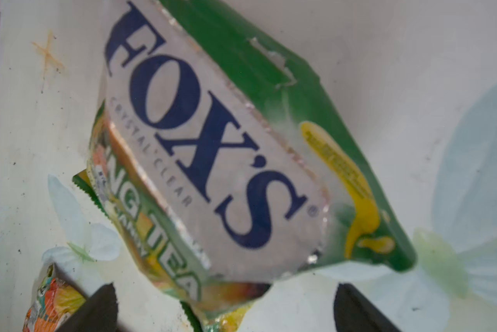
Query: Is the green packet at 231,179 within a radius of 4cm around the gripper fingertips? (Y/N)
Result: N
